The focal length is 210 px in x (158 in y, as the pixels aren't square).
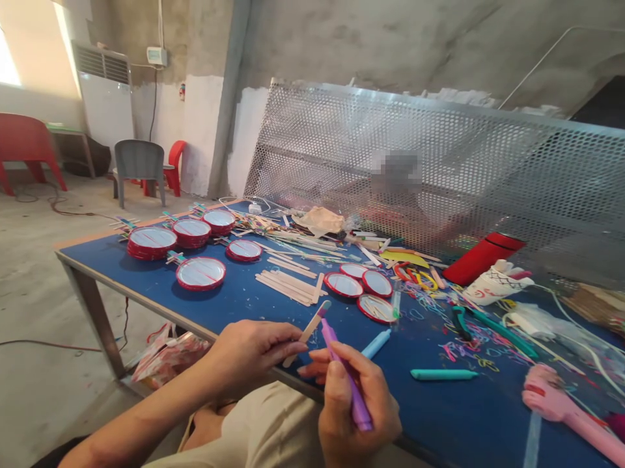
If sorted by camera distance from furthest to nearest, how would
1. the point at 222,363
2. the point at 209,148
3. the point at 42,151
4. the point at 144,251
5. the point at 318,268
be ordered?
the point at 209,148 > the point at 42,151 > the point at 318,268 > the point at 144,251 > the point at 222,363

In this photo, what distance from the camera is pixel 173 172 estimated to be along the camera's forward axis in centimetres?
213.3

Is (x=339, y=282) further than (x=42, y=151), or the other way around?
(x=42, y=151)

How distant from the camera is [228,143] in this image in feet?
7.389

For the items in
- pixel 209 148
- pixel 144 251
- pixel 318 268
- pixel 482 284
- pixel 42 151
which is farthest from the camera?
pixel 209 148

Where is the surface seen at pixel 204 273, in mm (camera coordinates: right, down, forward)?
(-167, 81, 298)

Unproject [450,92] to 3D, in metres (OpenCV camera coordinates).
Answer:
(0.912, -1.267, 1.550)

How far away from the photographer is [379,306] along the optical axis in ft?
1.327

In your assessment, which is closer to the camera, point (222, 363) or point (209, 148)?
point (222, 363)

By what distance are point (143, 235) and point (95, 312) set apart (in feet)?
1.085

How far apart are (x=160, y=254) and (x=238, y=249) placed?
140 millimetres

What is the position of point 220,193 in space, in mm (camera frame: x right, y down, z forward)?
(-1217, -719, 2561)

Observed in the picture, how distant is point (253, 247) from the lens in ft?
1.409

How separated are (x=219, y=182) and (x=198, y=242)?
8.039 ft

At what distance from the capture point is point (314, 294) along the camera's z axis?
374 mm

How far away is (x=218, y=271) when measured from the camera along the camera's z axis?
307mm

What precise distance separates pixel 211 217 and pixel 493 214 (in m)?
1.638

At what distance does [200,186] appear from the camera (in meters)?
2.486

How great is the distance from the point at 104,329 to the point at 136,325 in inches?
26.19

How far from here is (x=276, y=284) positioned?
0.369 metres

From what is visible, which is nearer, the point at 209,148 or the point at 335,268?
the point at 335,268

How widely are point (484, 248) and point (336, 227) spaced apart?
0.348 metres

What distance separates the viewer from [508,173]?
4.759 ft
